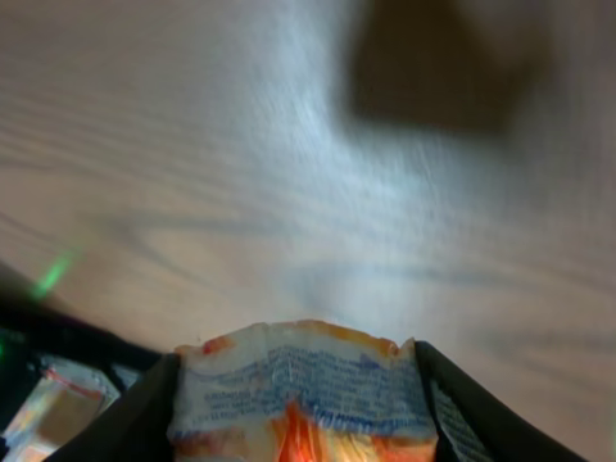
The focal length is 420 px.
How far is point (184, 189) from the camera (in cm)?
17.7
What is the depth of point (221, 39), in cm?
12.0
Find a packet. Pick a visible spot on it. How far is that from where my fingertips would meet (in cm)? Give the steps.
Where the fingertips would meet: pixel (287, 382), depth ≈ 9.5 cm
Packet: pixel (302, 392), depth ≈ 7.8 cm
Ahead = object depth - fingertip depth = 7.8 - 9.5 = -1.7 cm
Right of the fingertips ≈ 0.3 cm
Down from the fingertips ≈ -0.4 cm
Distance = sqrt(ahead^2 + right^2 + down^2) = sqrt((-1.7)^2 + 0.3^2 + (-0.4)^2) = 1.8 cm
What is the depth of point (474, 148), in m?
0.12
